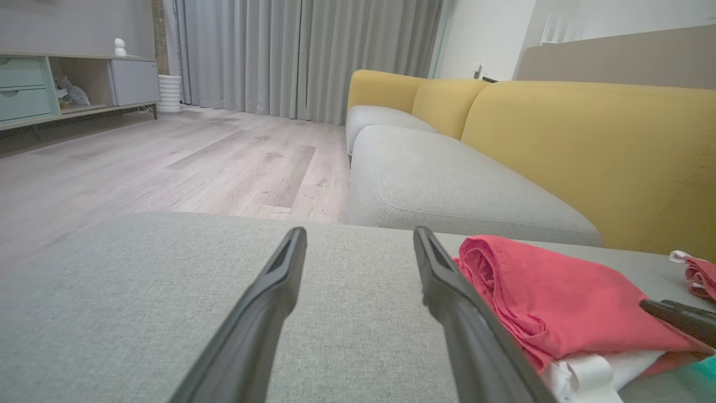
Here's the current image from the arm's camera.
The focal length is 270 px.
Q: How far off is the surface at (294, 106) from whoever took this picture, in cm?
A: Approximately 338.3 cm.
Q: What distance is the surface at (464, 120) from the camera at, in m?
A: Approximately 1.574 m.
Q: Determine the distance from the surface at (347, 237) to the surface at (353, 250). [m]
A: Approximately 0.040 m.
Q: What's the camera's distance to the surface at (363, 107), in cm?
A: Approximately 233.2 cm.
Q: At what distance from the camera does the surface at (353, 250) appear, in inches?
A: Approximately 12.5 in.
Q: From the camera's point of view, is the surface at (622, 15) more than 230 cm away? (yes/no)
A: No.
